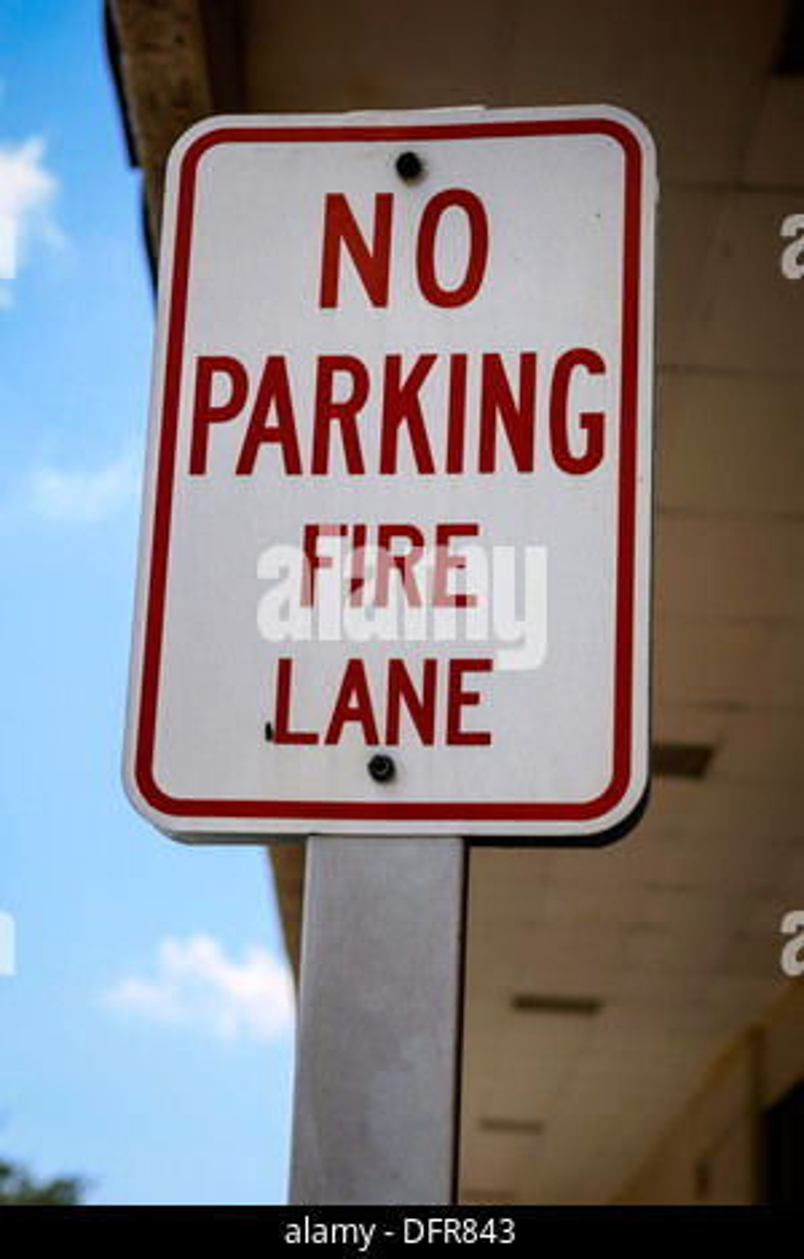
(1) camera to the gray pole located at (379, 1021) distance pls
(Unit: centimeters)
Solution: The gray pole located at (379, 1021) is at a depth of 167 cm.
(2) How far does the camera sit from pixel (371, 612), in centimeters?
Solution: The distance from the camera to pixel (371, 612) is 180 cm.
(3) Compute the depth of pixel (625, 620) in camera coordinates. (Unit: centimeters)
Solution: From the lens, pixel (625, 620) is about 179 cm away.
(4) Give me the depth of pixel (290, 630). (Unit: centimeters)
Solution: From the viewpoint of this photo, pixel (290, 630) is 180 cm away.
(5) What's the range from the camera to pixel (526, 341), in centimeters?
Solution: From the lens, pixel (526, 341) is about 188 cm away.
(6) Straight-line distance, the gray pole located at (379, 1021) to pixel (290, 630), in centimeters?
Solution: As the crow flies, the gray pole located at (379, 1021) to pixel (290, 630) is 28 cm.
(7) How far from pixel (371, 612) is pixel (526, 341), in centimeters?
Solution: A straight line from pixel (526, 341) to pixel (371, 612) would be 23 cm long.
